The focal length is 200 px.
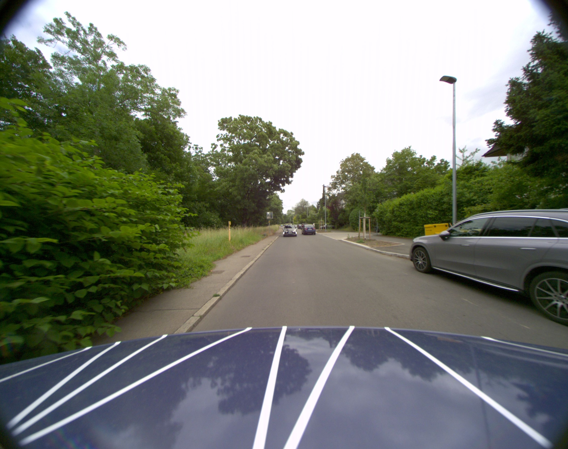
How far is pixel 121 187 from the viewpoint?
3138mm

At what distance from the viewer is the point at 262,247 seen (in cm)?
1396

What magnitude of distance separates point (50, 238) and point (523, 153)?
10.8 m

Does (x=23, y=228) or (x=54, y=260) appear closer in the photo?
(x=23, y=228)

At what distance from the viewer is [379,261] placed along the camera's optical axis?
8311 millimetres

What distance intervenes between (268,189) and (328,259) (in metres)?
23.9

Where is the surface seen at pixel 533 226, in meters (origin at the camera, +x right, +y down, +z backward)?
(4.01, 0.00, -3.22)

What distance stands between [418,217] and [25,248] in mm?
18986

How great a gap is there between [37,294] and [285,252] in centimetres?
996

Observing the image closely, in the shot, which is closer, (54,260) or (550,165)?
(54,260)

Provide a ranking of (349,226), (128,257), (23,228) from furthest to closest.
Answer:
(349,226) > (128,257) > (23,228)

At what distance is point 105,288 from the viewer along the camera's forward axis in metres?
2.39

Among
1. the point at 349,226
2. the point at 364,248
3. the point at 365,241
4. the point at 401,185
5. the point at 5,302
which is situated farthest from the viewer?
the point at 349,226

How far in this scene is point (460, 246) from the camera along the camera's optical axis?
4.44 m

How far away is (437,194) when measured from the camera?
13.2 meters

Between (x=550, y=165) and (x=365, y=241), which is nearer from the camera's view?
(x=550, y=165)

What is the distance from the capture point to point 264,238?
21908 mm

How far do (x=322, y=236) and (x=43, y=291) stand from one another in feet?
75.7

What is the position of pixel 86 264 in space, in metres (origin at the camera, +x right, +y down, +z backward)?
(-2.58, 0.50, -2.60)

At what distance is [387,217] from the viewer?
19871 mm

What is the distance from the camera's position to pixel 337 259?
9.12m

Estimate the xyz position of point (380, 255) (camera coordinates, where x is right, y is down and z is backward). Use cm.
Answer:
(460, 138, -962)

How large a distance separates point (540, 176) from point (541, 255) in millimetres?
4231
